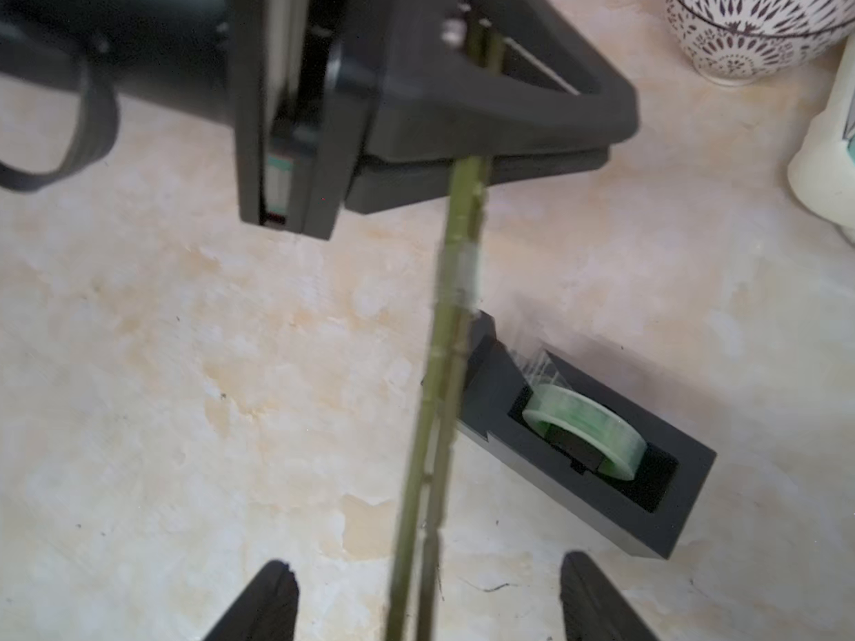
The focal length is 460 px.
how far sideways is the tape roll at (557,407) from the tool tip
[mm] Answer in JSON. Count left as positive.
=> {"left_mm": -50}
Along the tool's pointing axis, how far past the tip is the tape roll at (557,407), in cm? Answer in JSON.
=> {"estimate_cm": 8.8}
